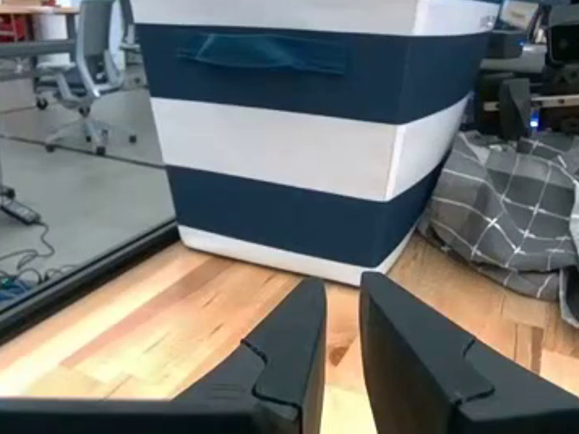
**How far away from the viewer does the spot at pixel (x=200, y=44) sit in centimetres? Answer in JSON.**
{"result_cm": 43.9}

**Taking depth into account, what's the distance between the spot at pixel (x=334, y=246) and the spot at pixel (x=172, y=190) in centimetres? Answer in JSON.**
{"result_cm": 17.7}

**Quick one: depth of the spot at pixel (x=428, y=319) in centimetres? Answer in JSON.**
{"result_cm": 8.2}

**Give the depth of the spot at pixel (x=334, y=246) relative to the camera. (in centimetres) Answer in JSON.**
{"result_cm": 46.9}

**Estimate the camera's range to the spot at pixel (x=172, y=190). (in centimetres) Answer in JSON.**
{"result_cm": 53.0}

